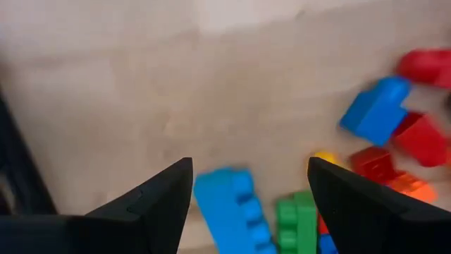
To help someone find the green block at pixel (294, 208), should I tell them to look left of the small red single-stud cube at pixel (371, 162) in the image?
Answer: yes
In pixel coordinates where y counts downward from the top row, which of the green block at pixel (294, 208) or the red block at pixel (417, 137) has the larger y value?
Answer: the green block
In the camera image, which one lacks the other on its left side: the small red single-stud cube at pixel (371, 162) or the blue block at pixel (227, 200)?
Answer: the blue block
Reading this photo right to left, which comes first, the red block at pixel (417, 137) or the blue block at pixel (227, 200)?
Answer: the red block
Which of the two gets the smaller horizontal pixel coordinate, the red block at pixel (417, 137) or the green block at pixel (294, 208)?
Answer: the green block
